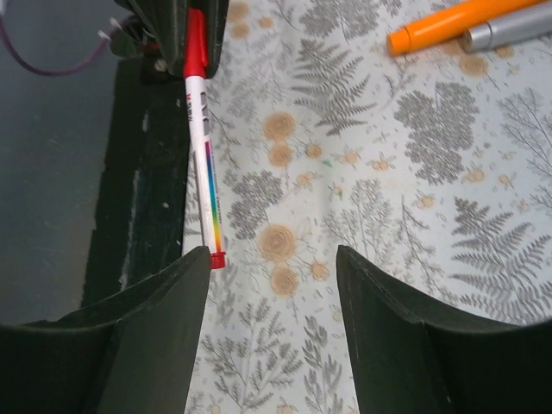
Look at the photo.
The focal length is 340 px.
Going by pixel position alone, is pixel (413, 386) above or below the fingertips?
below

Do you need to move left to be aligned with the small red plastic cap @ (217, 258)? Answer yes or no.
yes

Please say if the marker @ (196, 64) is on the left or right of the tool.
left

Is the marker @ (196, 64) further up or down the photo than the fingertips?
up

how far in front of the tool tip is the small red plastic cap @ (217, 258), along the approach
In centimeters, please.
0.5

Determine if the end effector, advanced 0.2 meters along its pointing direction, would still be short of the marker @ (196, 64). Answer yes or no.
no

